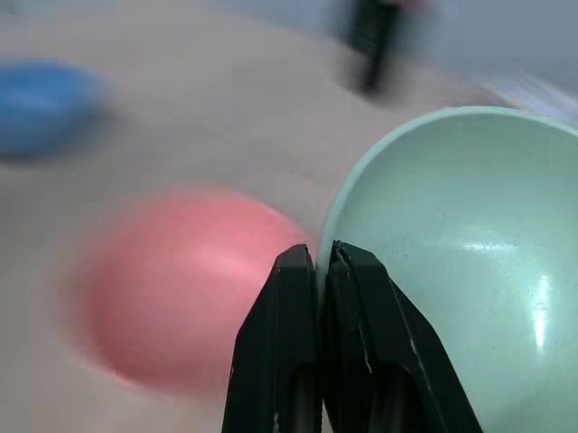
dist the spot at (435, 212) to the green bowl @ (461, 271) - 1 inch
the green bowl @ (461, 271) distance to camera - 5 inches
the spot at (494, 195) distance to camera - 5 inches
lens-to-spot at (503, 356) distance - 5 inches
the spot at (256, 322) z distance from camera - 3 inches
